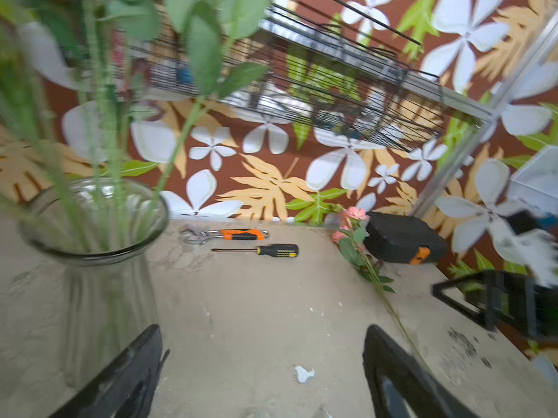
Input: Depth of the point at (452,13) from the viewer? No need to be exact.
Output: About 493 millimeters
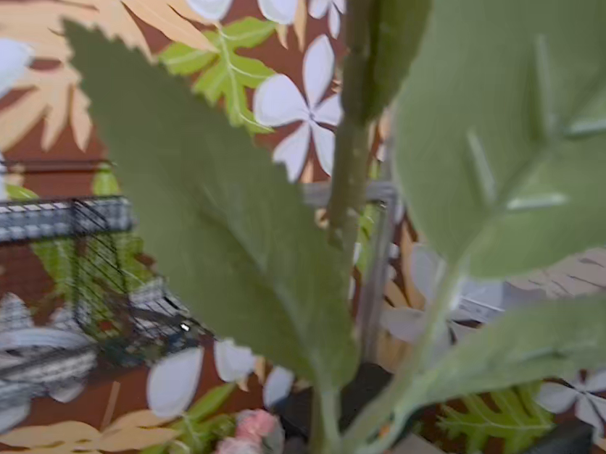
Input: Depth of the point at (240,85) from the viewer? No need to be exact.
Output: About 636 millimeters
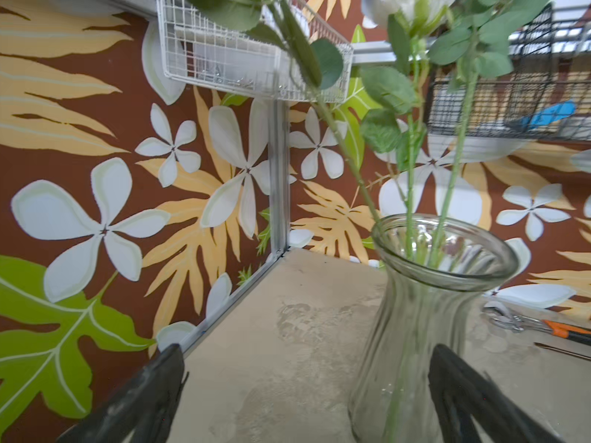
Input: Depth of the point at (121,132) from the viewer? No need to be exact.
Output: About 285 millimeters
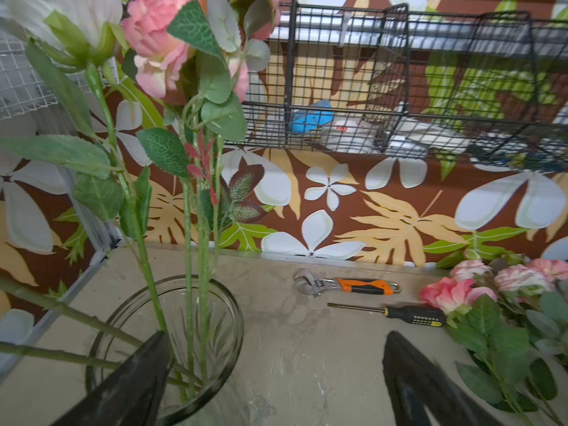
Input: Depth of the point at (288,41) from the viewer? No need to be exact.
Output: About 302 millimeters
